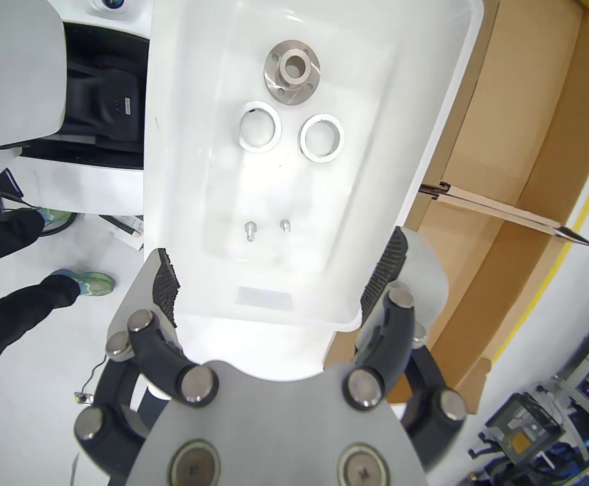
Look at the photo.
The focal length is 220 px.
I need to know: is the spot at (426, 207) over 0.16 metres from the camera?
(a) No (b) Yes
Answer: (b) Yes
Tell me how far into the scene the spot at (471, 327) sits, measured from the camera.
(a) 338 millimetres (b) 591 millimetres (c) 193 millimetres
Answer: (a) 338 millimetres
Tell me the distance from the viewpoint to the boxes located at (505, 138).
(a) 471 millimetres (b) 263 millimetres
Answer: (b) 263 millimetres
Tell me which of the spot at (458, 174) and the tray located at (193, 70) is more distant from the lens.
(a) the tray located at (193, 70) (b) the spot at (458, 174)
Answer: (b) the spot at (458, 174)
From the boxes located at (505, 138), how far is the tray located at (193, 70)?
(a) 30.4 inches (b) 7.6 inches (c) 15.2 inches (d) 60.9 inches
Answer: (c) 15.2 inches
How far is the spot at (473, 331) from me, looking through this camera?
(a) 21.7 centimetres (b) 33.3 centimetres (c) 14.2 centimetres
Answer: (b) 33.3 centimetres
